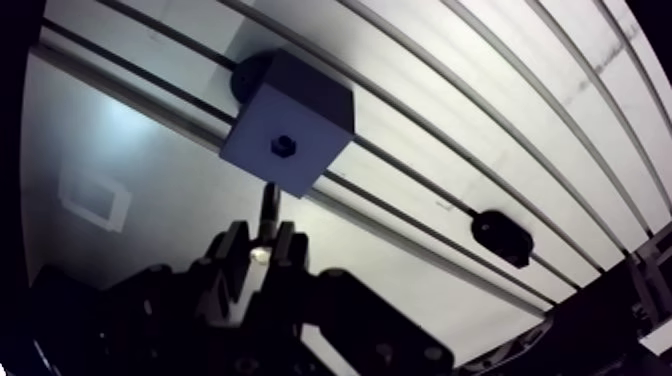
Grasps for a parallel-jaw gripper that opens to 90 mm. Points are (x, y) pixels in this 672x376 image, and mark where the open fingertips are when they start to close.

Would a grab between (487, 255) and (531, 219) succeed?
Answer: Yes

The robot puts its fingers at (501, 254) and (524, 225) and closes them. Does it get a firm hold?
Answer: Yes

